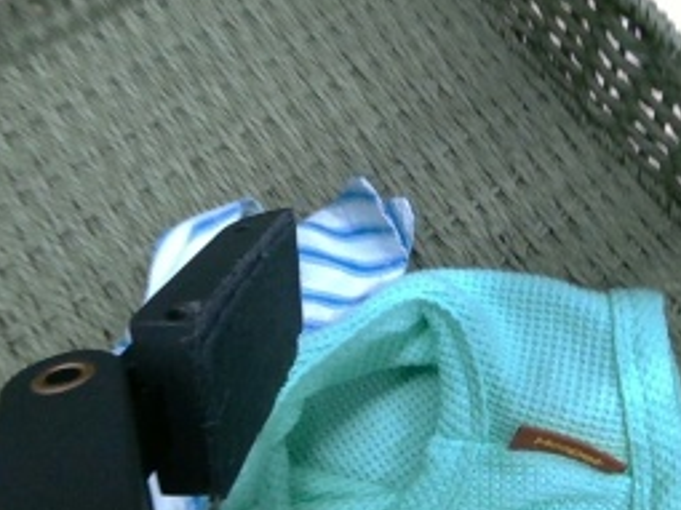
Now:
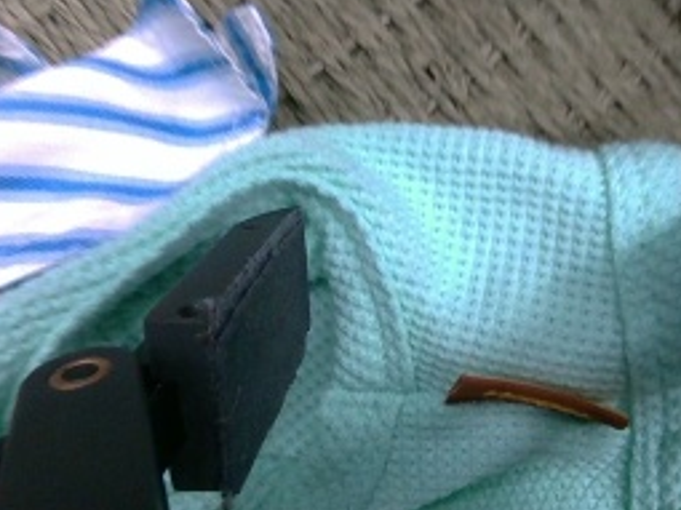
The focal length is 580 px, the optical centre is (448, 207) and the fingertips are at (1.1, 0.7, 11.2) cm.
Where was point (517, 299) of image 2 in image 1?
[556, 381]
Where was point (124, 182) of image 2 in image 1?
[326, 295]
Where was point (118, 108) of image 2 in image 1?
[321, 251]
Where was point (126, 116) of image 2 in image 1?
[326, 256]
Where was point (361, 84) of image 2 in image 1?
[458, 244]
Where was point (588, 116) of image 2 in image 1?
[605, 271]
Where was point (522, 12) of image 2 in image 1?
[563, 202]
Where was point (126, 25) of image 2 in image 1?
[316, 200]
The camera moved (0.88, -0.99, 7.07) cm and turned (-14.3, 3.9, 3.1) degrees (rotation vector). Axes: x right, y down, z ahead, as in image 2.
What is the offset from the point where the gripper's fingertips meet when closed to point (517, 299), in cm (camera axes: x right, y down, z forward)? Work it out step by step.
Match in image 1: (556, 381)
Lens distortion: small
With the camera's turn undone = (556, 381) rotated by (14.3, -3.9, -3.1) degrees = (517, 226)
Parallax in y = 226 − 299 = -73 px
Pixels from centre = 226 − 207 = 19 px
Depth = (focal length × move down − pixels from centre × move ahead) / parallax = (580 × (-0.99) − 19 × 7.07) / (-73) = (-574.2 − 134.33) / (-73) = -708.53 / (-73) = 9.7 cm
Right of the camera = (x − centre x) × depth / focal length = (517 − 448) × 9.7 / 580 = 1.2 cm
Down from the camera = (y − centre y) × depth / focal length = (299 − 207) × 9.7 / 580 = 1.5 cm
Offset = (right, down, depth) − fingertips = (1.2, 1.5, 9.7) − (1.1, 0.7, 11.2) = (0.1, 0.8, -1.5) cm
Would closing now pinch that exact spot? yes
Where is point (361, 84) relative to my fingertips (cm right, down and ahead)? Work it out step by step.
Match in image 1: (458, 244)
Lens distortion: small
With the camera's turn undone = (458, 244) rotated by (14.3, -3.9, -3.1) degrees = (416, 98)
Parallax in x = 416 − 361 = 55 px
Pixels from centre = 416 − 448 = -32 px
Depth = (focal length × move right − pixels from centre × move ahead) / parallax = (580 × 0.88 − (-32) × 7.07) / 55 = (510.4 − (-226.24)) / 55 = 736.64 / 55 = 13.4 cm
Right of the camera = (x − centre x) × depth / focal length = (361 − 448) × 13.4 / 580 = -2.0 cm
Down from the camera = (y − centre y) × depth / focal length = (84 − 207) × 13.4 / 580 = -2.8 cm
Offset = (right, down, depth) − fingertips = (-2.0, -2.8, 13.4) − (1.1, 0.7, 11.2) = (-3.1, -3.5, 2.2) cm
Would closing now pinch that exact spot? no
